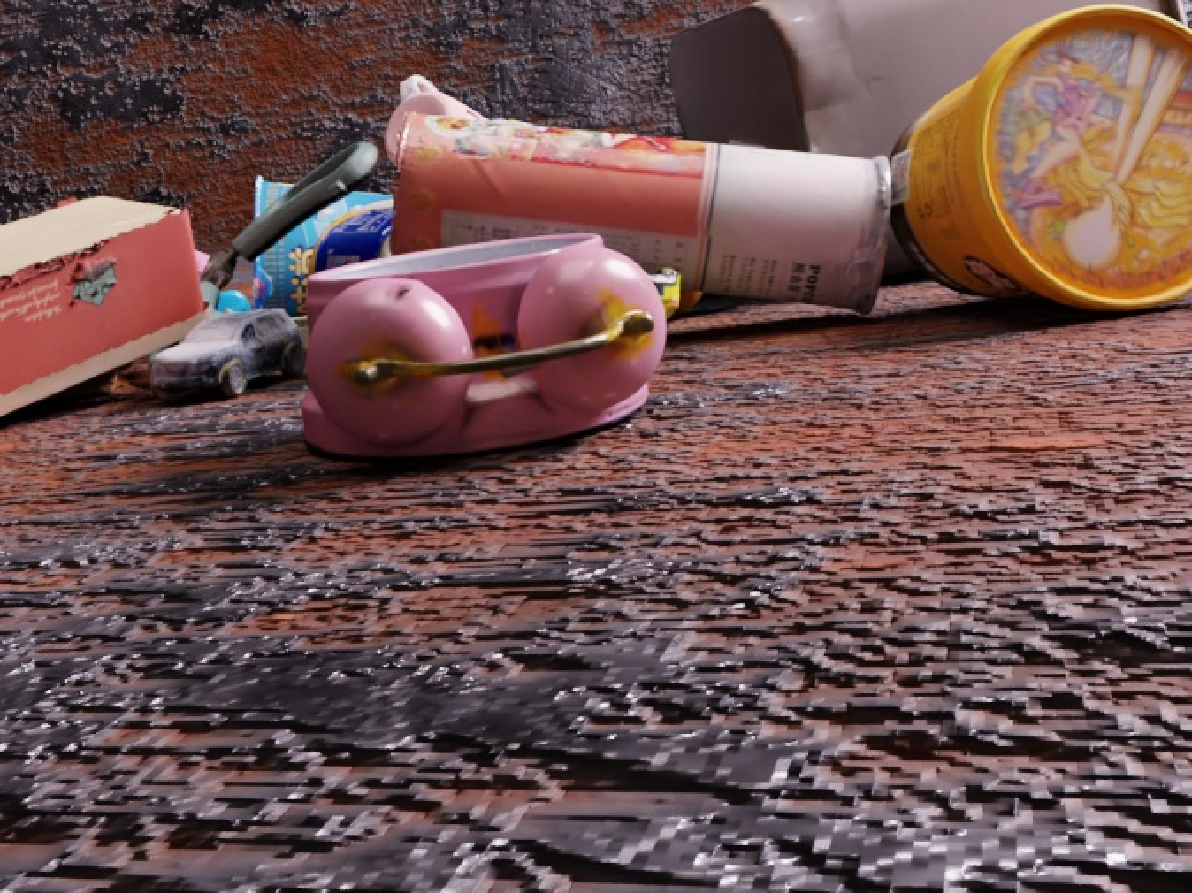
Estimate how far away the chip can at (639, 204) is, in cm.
72.9
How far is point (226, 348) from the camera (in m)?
0.720
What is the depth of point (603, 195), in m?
0.920
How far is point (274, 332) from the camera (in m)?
0.841
